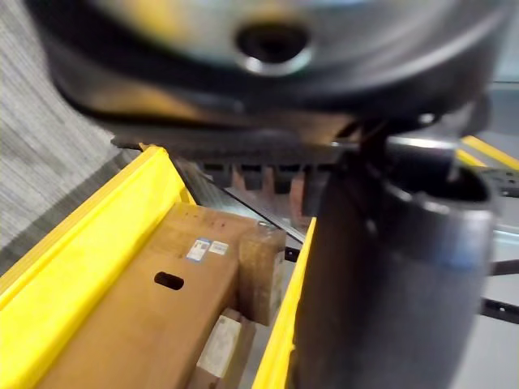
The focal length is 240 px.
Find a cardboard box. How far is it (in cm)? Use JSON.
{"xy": [222, 361], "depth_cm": 46.7}
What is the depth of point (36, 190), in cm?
60.5
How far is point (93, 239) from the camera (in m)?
0.549
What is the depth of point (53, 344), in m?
0.509
